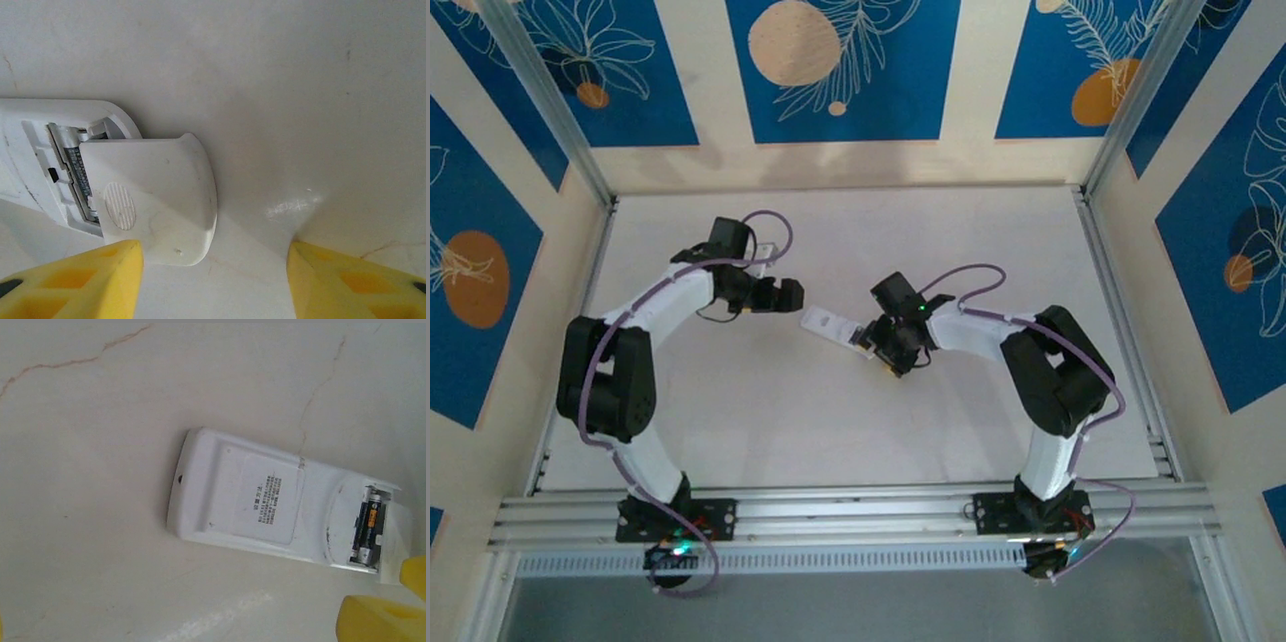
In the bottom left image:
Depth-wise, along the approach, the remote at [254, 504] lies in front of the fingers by 9 centimetres.
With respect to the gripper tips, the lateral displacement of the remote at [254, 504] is 4 centimetres to the right.
